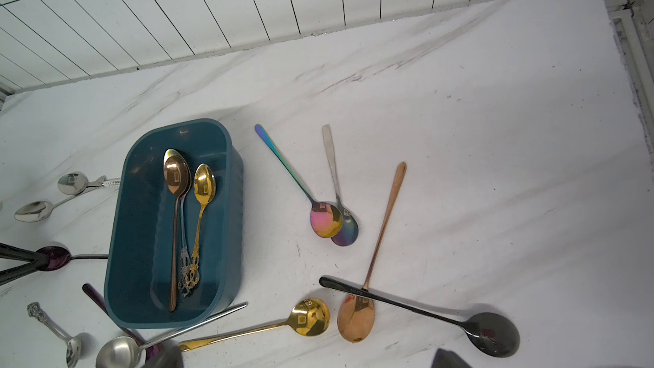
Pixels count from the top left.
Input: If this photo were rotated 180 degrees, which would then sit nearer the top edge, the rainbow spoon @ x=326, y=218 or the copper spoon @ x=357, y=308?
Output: the copper spoon
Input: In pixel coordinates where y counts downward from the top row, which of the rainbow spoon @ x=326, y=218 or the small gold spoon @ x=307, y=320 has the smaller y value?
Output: the rainbow spoon
